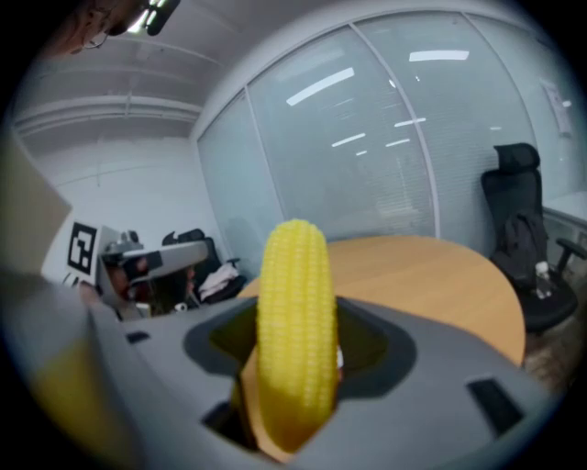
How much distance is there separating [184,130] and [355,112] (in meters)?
2.386

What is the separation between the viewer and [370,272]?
470 millimetres

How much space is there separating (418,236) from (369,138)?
2.025 ft

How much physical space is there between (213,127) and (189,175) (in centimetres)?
73.0

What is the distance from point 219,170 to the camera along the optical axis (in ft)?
4.570

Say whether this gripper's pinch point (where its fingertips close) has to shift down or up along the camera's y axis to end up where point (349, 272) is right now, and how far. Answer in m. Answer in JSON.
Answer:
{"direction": "down", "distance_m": 0.108}

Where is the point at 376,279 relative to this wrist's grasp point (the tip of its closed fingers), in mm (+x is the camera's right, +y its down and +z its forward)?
(281, 108, 311)

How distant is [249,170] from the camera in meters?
1.184

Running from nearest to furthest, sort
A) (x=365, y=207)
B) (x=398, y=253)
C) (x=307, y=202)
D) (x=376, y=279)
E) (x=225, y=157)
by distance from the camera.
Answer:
(x=376, y=279) < (x=398, y=253) < (x=365, y=207) < (x=307, y=202) < (x=225, y=157)

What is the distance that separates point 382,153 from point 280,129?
752 mm

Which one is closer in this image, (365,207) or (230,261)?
(365,207)

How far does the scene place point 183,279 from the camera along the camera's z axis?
6.30 inches

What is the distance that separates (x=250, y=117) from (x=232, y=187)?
28.12 inches

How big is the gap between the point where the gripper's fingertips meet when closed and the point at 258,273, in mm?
1622

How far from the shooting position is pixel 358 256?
624 mm

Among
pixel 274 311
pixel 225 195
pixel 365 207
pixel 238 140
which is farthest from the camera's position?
pixel 225 195

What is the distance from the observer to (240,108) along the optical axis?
101.9 centimetres

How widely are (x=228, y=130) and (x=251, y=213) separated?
0.914m

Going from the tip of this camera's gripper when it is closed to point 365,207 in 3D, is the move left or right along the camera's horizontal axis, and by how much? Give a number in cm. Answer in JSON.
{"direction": "right", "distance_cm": 44.3}

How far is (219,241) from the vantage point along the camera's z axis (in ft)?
5.873

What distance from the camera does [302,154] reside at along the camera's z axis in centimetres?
90.5

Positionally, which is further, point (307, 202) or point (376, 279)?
point (307, 202)

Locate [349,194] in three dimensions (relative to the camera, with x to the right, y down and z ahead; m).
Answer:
(0.345, -0.241, 0.832)

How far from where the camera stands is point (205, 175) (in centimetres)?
156.5

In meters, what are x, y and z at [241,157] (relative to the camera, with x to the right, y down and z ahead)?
(-0.517, -0.714, 1.183)

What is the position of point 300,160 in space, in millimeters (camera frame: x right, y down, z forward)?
(33, -514, 925)

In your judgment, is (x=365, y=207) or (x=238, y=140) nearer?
(x=365, y=207)
